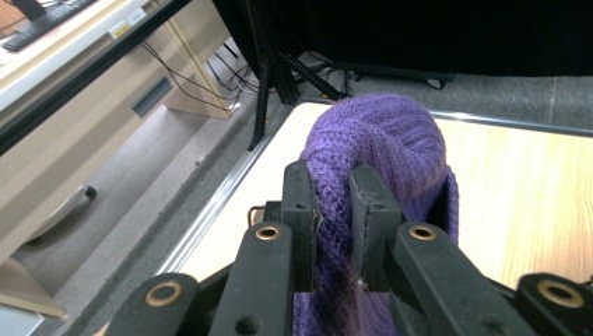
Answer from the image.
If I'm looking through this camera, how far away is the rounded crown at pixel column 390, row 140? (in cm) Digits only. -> 12.8
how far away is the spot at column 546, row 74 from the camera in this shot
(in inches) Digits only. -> 40.5
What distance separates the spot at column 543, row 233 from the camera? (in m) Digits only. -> 0.330
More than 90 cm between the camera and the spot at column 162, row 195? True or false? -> true
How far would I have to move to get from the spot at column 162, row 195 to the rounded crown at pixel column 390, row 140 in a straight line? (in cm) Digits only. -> 151.5
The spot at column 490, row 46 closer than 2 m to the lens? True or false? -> true
